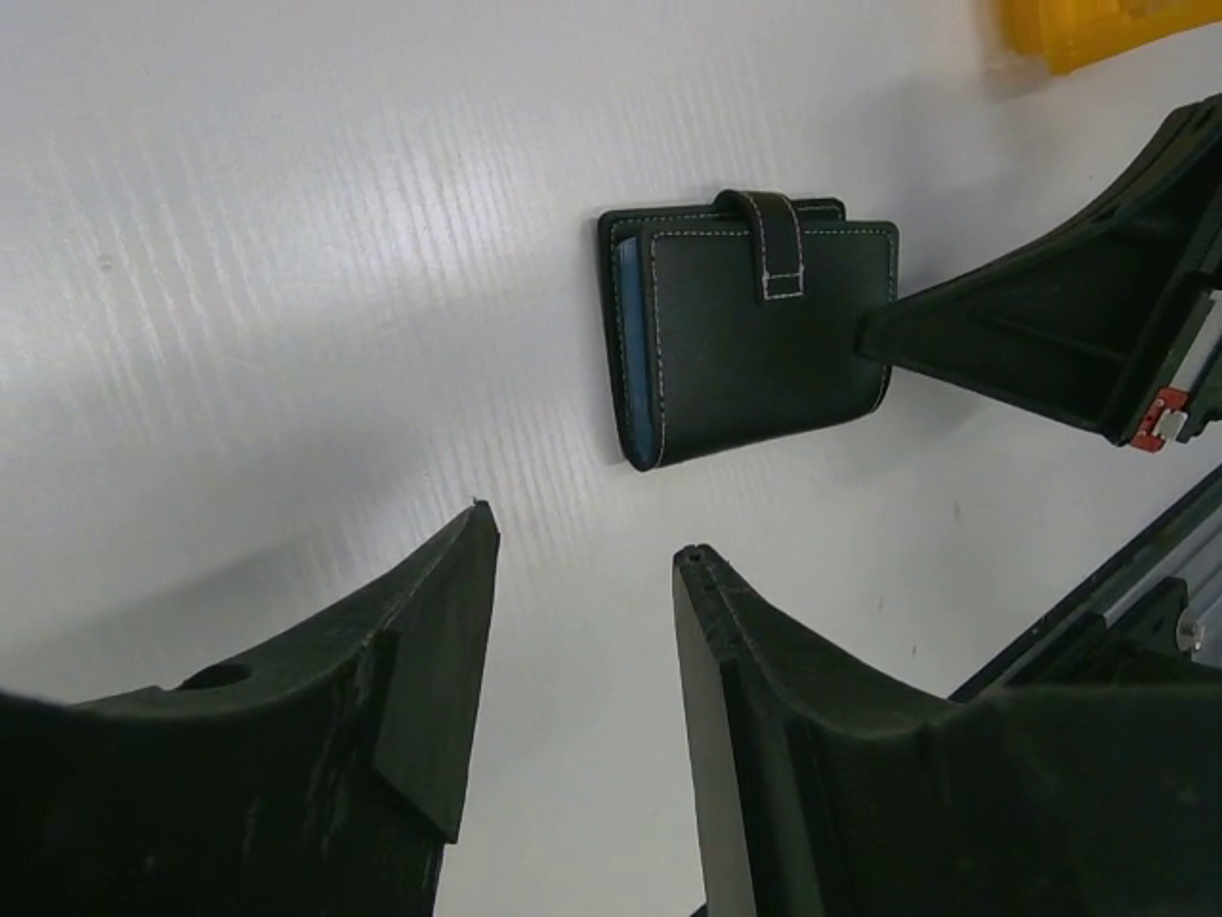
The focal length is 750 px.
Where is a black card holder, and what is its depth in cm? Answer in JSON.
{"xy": [739, 297], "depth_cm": 23.2}
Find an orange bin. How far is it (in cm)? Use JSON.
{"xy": [1075, 33], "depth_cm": 30.1}
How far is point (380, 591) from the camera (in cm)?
10.9
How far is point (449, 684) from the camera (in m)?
0.109
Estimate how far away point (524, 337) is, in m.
0.214
